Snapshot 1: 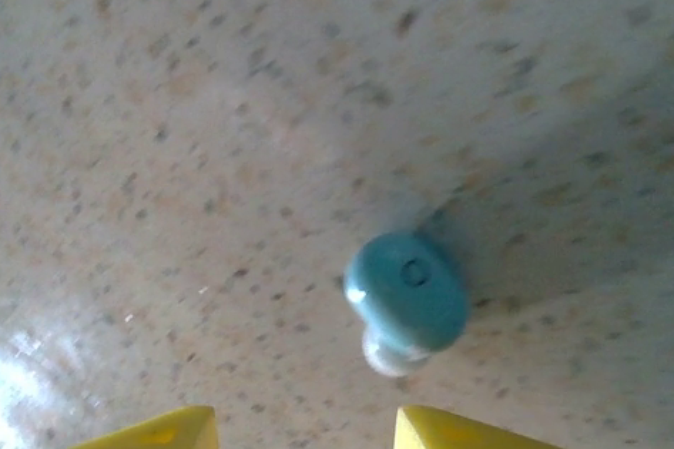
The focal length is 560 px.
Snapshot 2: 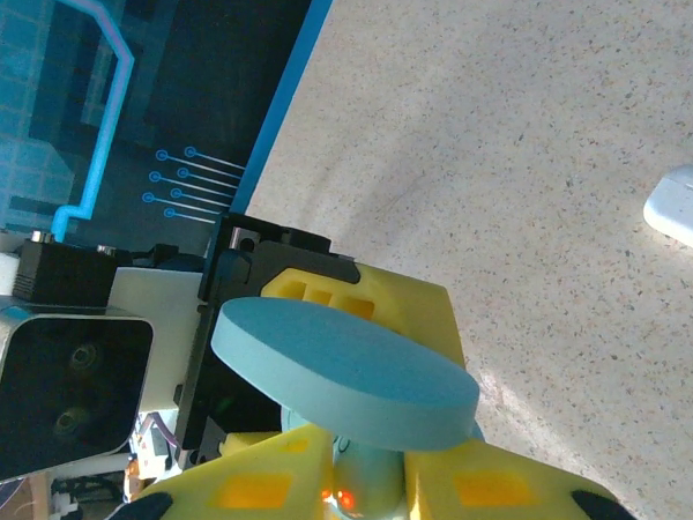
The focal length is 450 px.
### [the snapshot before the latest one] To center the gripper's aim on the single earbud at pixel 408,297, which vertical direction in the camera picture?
The answer is up.

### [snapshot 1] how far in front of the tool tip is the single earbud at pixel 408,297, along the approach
About 0.3 inches along the axis.

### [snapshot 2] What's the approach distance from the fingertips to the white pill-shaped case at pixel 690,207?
The white pill-shaped case at pixel 690,207: 7.9 inches.

